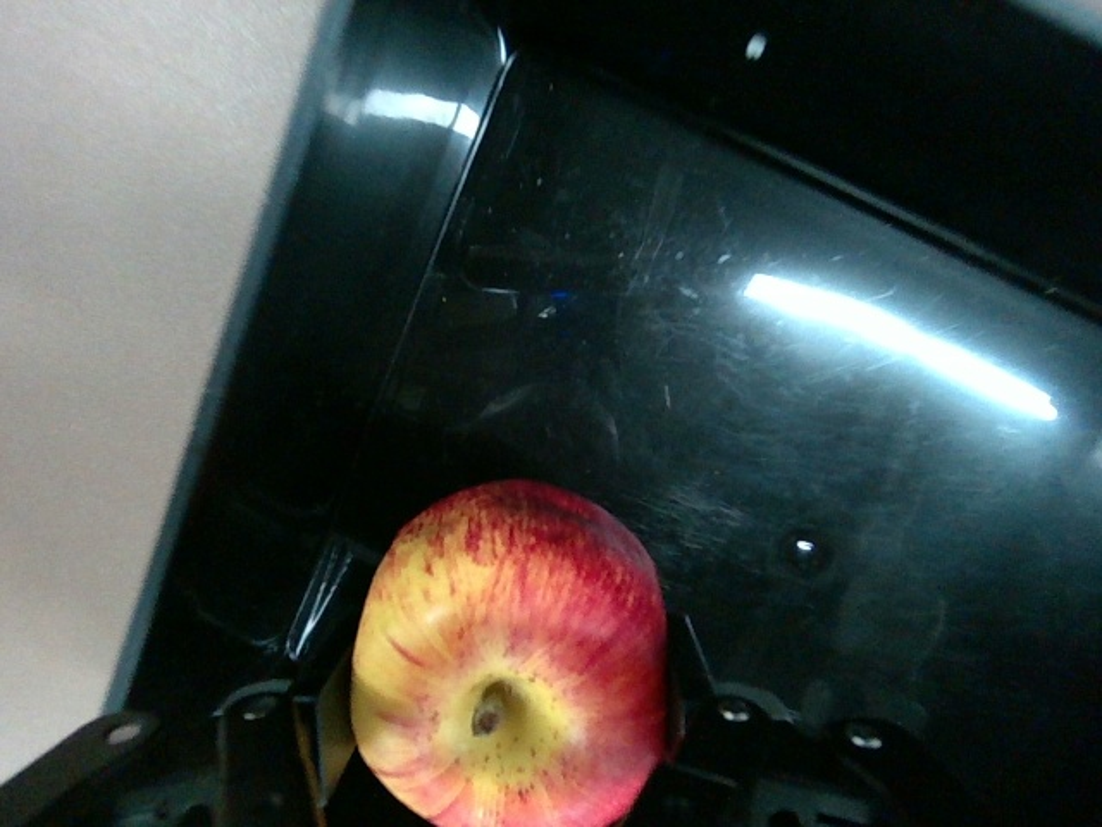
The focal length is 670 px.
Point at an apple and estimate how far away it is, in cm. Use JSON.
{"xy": [510, 652], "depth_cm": 12.6}
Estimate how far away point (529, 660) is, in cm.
12.6
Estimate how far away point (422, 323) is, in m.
0.21
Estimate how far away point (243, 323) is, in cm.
11.3
